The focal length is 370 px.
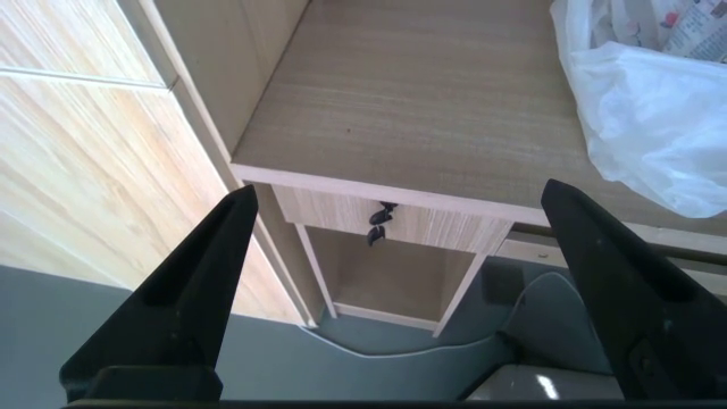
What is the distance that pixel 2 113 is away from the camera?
0.364 metres

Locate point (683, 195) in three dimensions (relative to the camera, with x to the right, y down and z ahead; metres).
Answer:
(0.282, -0.017, 0.325)

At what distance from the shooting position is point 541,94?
1.474 ft

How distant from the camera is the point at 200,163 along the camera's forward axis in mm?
385

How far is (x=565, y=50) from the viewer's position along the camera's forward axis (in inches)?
15.55

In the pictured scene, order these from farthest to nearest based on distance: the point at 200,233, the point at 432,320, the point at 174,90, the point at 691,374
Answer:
the point at 432,320 → the point at 174,90 → the point at 200,233 → the point at 691,374

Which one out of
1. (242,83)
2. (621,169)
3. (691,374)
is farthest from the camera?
(242,83)

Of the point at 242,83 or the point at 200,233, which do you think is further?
the point at 242,83

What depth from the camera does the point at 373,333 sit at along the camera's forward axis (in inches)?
38.65

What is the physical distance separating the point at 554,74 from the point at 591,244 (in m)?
0.449

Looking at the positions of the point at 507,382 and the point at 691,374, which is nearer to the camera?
the point at 691,374

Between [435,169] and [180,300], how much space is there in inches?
13.20

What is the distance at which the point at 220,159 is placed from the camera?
15.52 inches

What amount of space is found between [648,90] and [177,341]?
1.320ft

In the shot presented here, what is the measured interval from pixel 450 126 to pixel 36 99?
0.409m

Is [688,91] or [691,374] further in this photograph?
[688,91]

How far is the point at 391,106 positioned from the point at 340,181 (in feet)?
0.403

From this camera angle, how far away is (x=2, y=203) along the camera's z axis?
0.566m

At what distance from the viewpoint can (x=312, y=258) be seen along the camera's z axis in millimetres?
670

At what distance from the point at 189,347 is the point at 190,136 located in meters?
0.311

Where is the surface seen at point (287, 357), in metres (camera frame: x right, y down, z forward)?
(-0.196, 0.368, 0.957)

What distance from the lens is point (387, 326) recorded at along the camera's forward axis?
989 mm

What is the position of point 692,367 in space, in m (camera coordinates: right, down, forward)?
(0.062, 0.029, 0.070)
